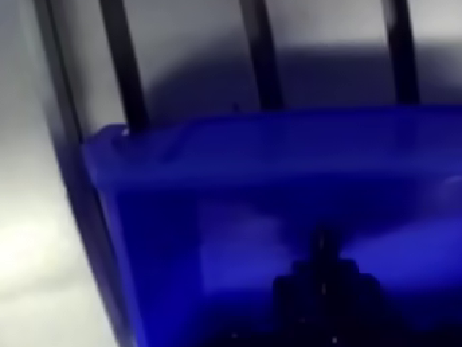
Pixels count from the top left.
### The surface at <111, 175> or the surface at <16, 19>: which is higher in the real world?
the surface at <111, 175>

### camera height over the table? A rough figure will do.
18 cm

